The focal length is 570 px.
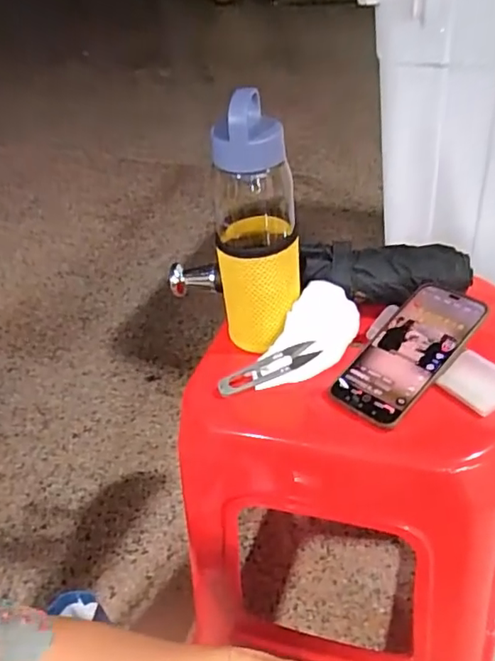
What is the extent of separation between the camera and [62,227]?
5.827ft

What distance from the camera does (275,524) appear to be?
960mm

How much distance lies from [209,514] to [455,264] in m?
0.365

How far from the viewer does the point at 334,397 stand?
50.6 cm

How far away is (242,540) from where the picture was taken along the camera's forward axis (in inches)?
37.36

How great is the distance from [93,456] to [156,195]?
1.044 metres

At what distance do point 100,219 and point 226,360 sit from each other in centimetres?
133.7

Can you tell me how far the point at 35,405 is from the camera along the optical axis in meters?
1.258

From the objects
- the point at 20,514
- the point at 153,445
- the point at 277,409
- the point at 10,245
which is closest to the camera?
the point at 277,409

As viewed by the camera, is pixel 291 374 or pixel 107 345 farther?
pixel 107 345

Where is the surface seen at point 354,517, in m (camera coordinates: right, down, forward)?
(0.098, 0.172, 0.499)

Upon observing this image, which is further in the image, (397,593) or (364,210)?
(364,210)

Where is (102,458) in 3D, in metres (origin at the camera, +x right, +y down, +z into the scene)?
(-0.285, 0.255, 1.117)

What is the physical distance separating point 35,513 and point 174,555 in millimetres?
285

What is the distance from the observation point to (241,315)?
0.564 metres

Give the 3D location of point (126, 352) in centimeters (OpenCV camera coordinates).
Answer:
(-28.9, 5.8, 138.5)

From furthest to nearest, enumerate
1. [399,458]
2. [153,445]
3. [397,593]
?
[153,445], [397,593], [399,458]

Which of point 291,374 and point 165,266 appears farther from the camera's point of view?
point 165,266

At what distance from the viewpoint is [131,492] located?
41.27 inches

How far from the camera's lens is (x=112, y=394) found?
1258 millimetres

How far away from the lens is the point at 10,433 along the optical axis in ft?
3.920

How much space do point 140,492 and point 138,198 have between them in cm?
114.2

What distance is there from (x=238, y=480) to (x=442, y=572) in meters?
0.219
